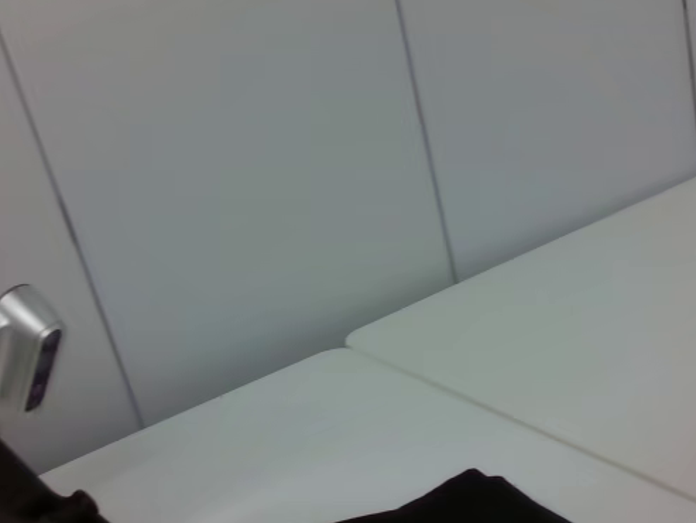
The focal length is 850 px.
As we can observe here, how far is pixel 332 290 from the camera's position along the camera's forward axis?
0.95 m

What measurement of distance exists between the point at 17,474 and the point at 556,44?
30.52 inches

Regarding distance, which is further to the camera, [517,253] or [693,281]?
[517,253]

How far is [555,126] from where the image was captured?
1032 mm

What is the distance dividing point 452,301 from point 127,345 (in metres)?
0.35

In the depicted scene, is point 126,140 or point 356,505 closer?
point 356,505

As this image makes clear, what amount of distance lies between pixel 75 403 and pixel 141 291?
131mm

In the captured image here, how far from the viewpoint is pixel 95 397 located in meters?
0.86

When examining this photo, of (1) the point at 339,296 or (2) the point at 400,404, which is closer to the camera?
(2) the point at 400,404

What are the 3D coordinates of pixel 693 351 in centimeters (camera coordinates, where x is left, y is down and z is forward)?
(-27.9, 7.3, 70.6)

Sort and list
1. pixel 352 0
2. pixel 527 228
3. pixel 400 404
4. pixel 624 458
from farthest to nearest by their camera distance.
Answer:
pixel 527 228
pixel 352 0
pixel 400 404
pixel 624 458

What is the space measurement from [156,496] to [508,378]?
31.1 cm

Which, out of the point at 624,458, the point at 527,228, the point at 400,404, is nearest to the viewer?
the point at 624,458

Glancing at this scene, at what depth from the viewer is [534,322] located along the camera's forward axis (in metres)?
0.83

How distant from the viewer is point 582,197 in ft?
3.52

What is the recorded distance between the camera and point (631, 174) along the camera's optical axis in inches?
43.23

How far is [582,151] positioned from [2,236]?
670 mm

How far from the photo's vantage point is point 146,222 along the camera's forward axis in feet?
2.79

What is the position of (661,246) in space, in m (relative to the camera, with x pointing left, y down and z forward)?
(-0.337, -0.016, 0.941)

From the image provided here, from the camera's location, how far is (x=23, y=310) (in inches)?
20.82

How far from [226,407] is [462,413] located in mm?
244

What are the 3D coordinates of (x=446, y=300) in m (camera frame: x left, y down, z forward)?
(-0.109, 0.043, 0.945)

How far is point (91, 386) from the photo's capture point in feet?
2.82
